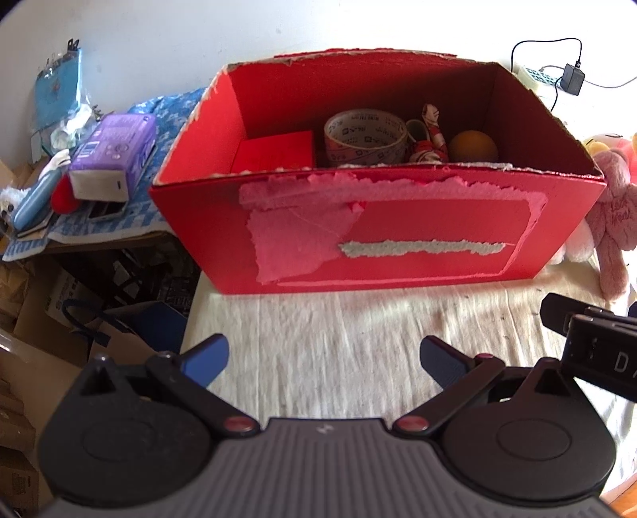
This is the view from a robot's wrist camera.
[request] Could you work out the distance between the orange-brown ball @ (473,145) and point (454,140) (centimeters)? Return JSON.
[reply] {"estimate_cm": 2.3}
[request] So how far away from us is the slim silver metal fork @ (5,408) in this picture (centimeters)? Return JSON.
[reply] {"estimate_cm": null}
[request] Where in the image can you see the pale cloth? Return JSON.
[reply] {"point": [338, 338]}
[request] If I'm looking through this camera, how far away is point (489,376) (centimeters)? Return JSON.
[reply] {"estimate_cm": 7.7}
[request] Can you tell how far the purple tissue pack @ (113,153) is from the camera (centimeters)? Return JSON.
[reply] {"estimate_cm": 28.5}
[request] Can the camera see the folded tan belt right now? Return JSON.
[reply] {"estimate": false}
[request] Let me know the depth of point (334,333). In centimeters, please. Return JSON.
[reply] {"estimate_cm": 21.6}
